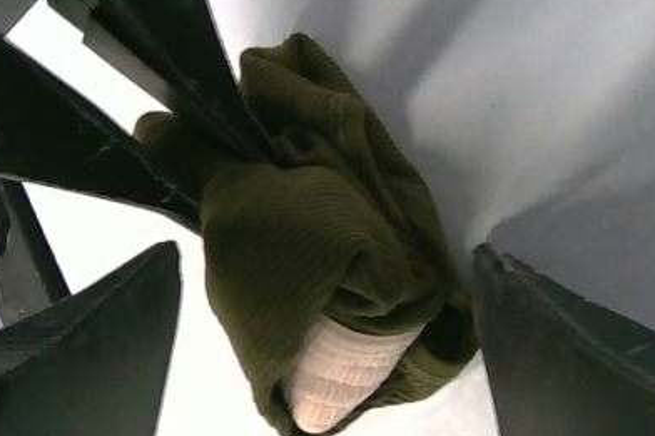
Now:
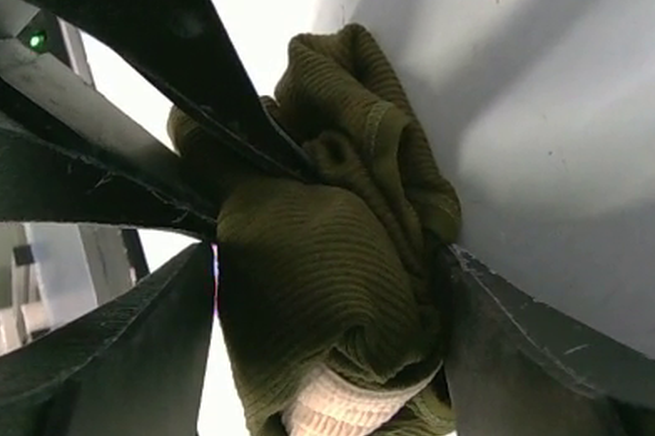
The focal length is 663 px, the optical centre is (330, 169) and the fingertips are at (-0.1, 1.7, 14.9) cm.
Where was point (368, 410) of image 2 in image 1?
[369, 364]
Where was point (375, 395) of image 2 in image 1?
[375, 342]
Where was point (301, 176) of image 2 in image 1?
[272, 162]
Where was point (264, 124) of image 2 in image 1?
[240, 107]
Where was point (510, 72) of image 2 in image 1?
[441, 41]
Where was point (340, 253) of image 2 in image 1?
[330, 202]
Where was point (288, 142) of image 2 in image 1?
[259, 128]
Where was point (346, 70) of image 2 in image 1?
[297, 74]
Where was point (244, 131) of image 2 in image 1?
[223, 111]
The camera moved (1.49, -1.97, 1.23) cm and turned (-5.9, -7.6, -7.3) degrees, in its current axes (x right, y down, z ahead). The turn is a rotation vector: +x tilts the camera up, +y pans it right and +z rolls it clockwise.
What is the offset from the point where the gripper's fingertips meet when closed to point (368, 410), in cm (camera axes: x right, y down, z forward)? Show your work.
In image 1: (369, 364)
Lens distortion: small
Corrected for the turn = (369, 364) rotated by (5.9, 7.6, 7.3) degrees = (435, 303)
Disparity in y = 303 - 410 = -107 px
Pixels from centre = 303 - 169 = 134 px
Depth = (focal length * move down - pixels from centre * move ahead) / disparity = (663 * (-1.97) - 134 * 1.23) / (-107) = (-1306.11 - 164.82) / (-107) = -1470.93 / (-107) = 13.7 cm
Right of the camera = (x - centre x) * depth / focal length = (368 - 330) * 13.7 / 663 = 0.8 cm
Down from the camera = (y - centre y) * depth / focal length = (410 - 169) * 13.7 / 663 = 5.0 cm
From the fingertips = (right, down, depth) - fingertips = (0.8, 5.0, 13.7) - (-0.1, 1.7, 14.9) = (0.9, 3.3, -1.2) cm
Between the fingers? maybe
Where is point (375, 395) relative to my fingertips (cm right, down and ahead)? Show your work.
In image 1: (375, 342)
Lens distortion: small
Corrected for the turn = (375, 342) rotated by (5.9, 7.6, 7.3) degrees = (444, 283)
Disparity in y = 283 - 395 = -112 px
Pixels from centre = 283 - 169 = 114 px
Depth = (focal length * move down - pixels from centre * move ahead) / disparity = (663 * (-1.97) - 114 * 1.23) / (-112) = (-1306.11 - 140.22) / (-112) = -1446.33 / (-112) = 12.9 cm
Right of the camera = (x - centre x) * depth / focal length = (375 - 330) * 12.9 / 663 = 0.9 cm
Down from the camera = (y - centre y) * depth / focal length = (395 - 169) * 12.9 / 663 = 4.4 cm
From the fingertips = (right, down, depth) - fingertips = (0.9, 4.4, 12.9) - (-0.1, 1.7, 14.9) = (1.0, 2.7, -2.0) cm
Between the fingers? maybe
